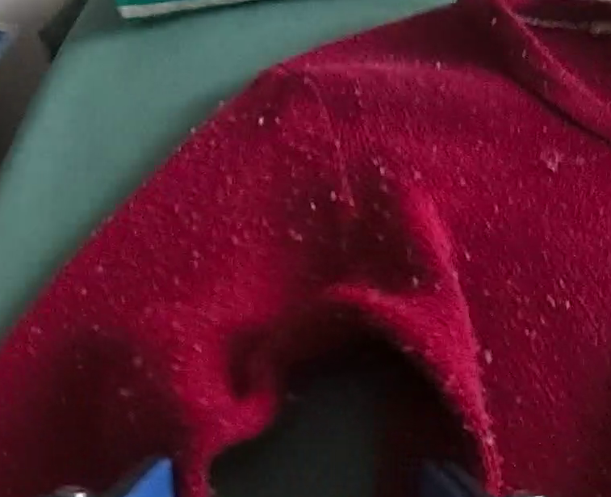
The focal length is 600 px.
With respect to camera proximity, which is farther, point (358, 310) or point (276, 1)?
point (276, 1)

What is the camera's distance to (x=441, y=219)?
22.6 centimetres

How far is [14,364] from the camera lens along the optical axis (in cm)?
20.5

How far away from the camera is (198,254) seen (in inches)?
8.83

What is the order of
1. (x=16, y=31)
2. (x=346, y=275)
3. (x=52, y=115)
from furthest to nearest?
1. (x=16, y=31)
2. (x=52, y=115)
3. (x=346, y=275)

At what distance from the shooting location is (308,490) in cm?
17.1

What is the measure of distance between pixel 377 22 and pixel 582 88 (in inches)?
5.25

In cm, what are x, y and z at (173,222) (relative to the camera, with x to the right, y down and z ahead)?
(-5.2, -1.1, 23.6)

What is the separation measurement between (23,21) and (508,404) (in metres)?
0.64

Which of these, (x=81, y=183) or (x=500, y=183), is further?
(x=81, y=183)

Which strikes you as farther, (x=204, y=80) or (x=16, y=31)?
(x=16, y=31)

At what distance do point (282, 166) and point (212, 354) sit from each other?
0.09 m

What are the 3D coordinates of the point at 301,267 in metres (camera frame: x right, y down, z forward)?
(-0.001, 0.007, 0.219)

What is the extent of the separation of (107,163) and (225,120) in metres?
0.07

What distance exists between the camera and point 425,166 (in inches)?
9.68

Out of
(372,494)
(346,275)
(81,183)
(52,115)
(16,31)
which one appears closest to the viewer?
(372,494)

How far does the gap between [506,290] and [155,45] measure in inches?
10.92

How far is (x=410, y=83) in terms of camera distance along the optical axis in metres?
0.29

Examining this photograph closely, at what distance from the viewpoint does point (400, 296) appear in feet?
0.63

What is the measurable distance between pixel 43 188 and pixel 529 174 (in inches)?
9.11

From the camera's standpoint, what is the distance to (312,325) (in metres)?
0.19

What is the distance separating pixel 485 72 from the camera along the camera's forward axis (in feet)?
0.95

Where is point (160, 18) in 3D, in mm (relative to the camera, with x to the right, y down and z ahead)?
(-100, -163, 396)
